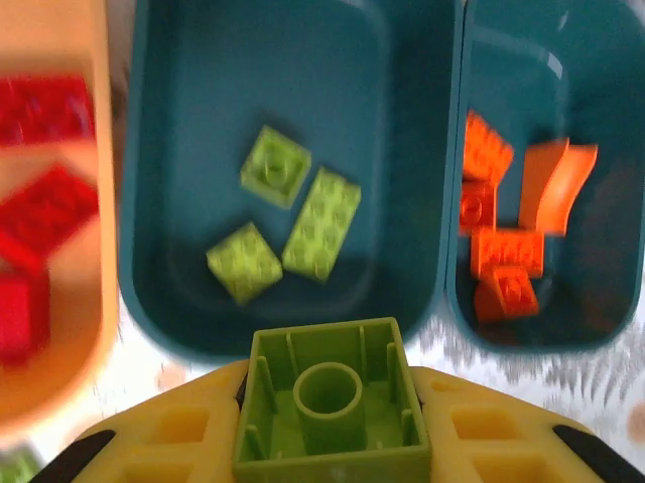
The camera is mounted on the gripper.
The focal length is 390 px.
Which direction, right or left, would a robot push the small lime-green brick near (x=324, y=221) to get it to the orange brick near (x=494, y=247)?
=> right
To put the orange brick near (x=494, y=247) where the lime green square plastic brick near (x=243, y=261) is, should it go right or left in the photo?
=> left
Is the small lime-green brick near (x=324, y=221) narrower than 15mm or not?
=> no
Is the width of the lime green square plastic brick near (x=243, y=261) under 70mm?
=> yes
